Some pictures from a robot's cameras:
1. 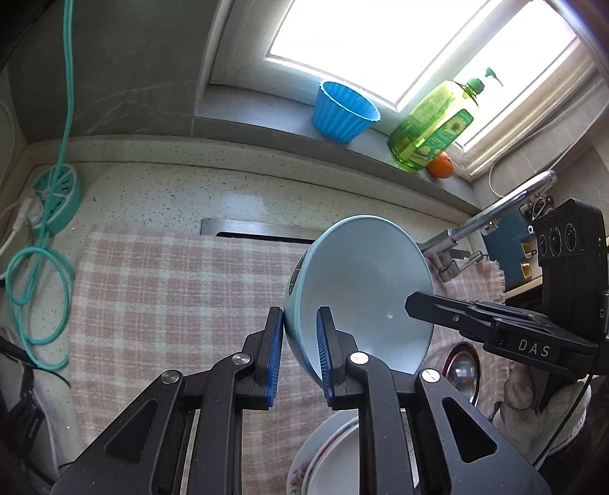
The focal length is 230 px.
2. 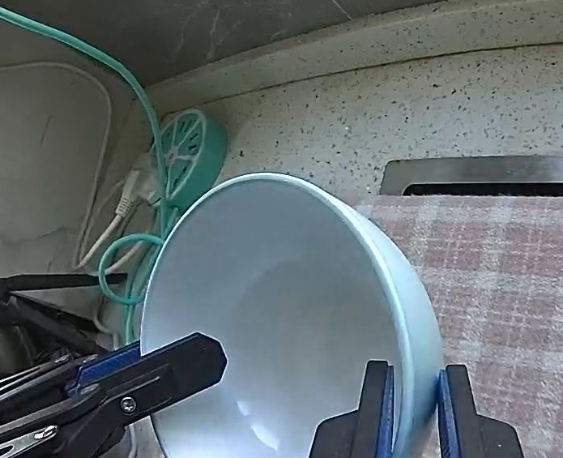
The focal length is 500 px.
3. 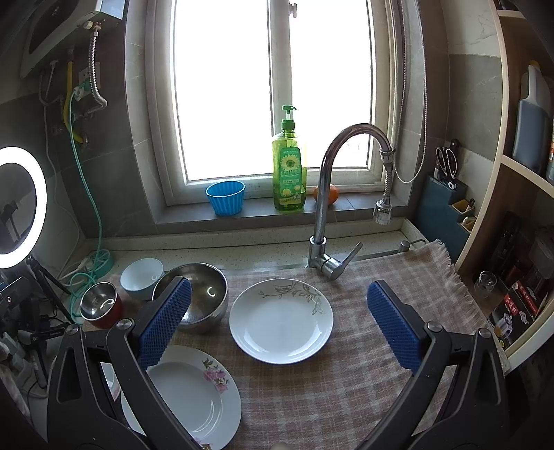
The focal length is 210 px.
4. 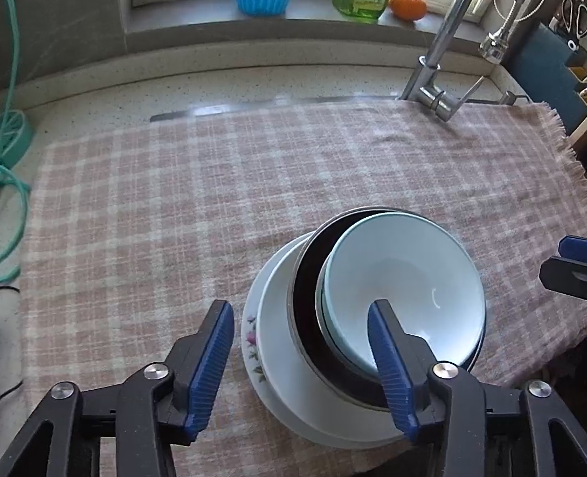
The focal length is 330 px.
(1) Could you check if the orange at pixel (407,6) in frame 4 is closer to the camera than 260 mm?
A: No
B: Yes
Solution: A
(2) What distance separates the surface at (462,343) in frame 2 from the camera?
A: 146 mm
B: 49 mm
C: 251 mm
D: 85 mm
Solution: C
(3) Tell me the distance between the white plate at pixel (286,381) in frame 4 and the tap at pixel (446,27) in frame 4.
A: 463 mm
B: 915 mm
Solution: A
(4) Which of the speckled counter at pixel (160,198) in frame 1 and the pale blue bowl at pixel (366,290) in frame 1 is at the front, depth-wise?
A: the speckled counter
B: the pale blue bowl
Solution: B
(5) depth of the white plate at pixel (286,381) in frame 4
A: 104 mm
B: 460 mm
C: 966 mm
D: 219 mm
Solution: D
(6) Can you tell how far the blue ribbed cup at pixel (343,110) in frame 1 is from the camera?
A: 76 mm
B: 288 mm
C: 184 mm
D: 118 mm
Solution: B
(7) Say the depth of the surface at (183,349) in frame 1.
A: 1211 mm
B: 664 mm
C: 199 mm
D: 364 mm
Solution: C
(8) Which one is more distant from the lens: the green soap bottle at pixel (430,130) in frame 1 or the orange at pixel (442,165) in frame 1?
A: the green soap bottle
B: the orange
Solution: B
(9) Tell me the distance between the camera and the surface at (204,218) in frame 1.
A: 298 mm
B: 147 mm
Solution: A
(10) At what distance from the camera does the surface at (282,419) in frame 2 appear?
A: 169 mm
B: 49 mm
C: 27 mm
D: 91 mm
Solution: A
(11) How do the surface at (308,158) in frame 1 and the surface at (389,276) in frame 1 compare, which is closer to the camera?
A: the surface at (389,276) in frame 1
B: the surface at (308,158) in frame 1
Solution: A
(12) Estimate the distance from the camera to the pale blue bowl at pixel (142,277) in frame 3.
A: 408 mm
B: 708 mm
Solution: A
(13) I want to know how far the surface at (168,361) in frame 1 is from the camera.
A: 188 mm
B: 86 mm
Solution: A
